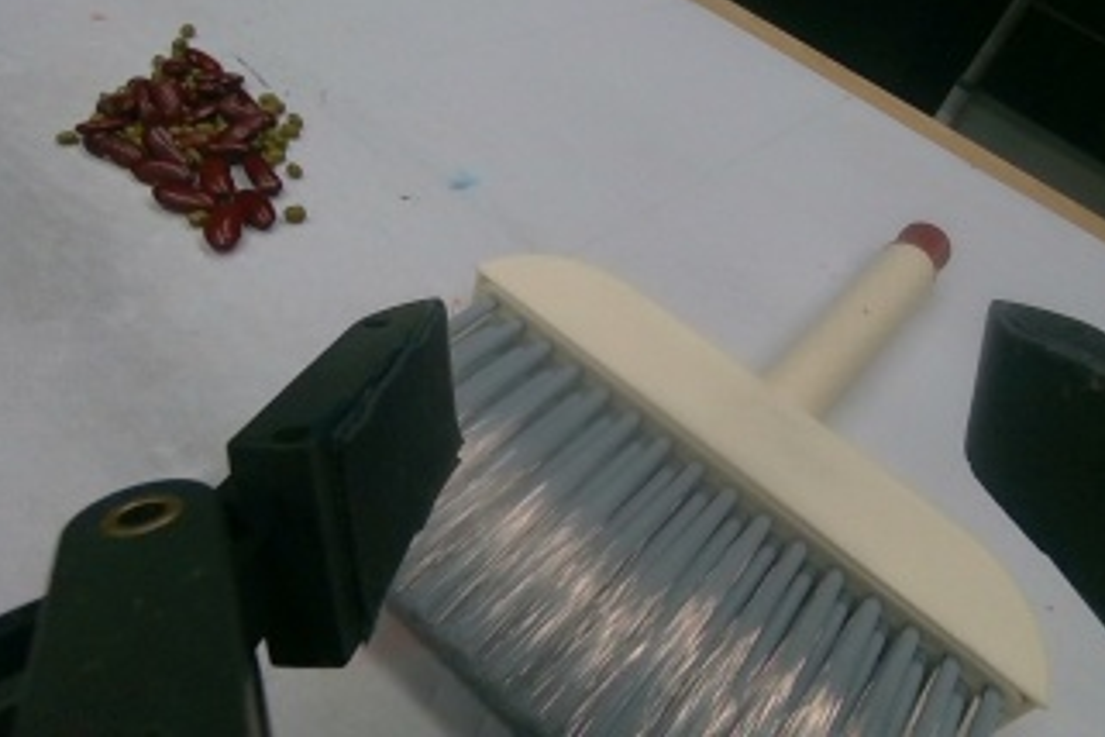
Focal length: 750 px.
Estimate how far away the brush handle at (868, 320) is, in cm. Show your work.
Real size ≈ 2.2 cm
Endpoints: (840, 294), (888, 339)
Apparent size = sqrt((888 - 840)^2 + (339 - 294)^2) = 66 px
Depth = focal length * real size / apparent size = 750 * 2.2 / 66 = 25.0 cm
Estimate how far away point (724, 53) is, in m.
0.421
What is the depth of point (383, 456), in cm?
7.6
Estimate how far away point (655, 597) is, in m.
0.156
